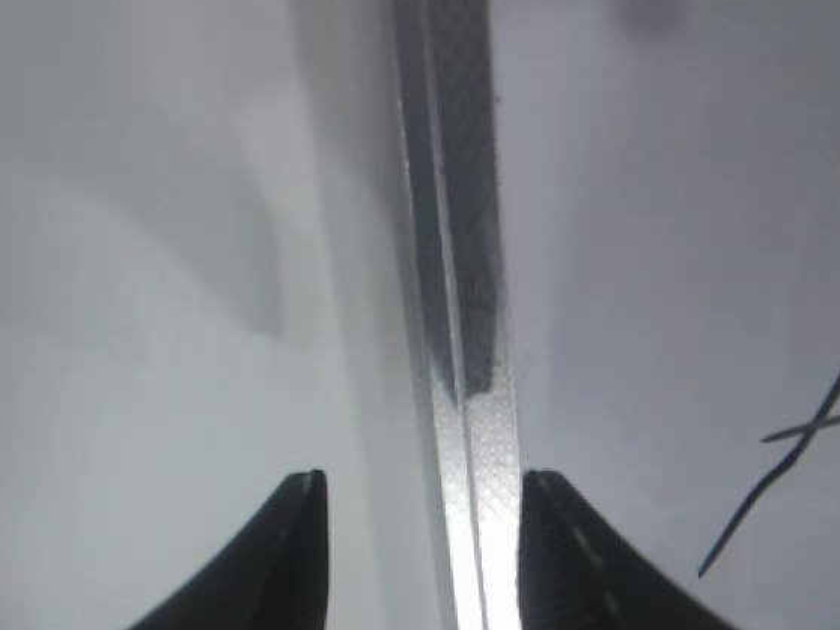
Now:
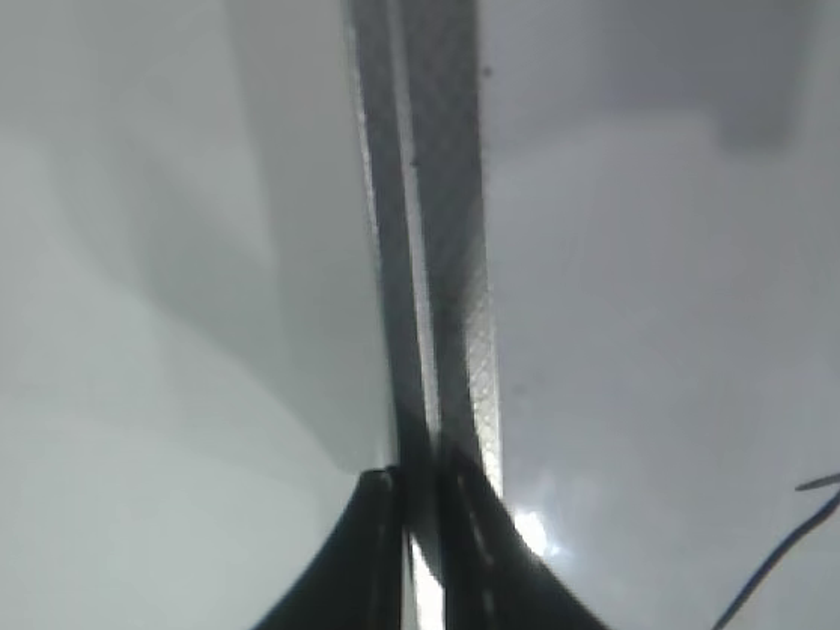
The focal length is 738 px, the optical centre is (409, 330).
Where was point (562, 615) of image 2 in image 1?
on the gripper
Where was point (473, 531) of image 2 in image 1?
on the gripper
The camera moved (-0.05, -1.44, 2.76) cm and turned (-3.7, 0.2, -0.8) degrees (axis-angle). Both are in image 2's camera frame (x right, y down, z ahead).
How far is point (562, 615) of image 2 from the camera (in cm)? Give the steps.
Same point in image 1: it moves with the camera, so can't triangulate
Estimated depth ≈ 7.8 cm
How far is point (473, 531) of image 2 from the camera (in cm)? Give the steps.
Same point in image 1: it moves with the camera, so can't triangulate
Estimated depth ≈ 9.5 cm
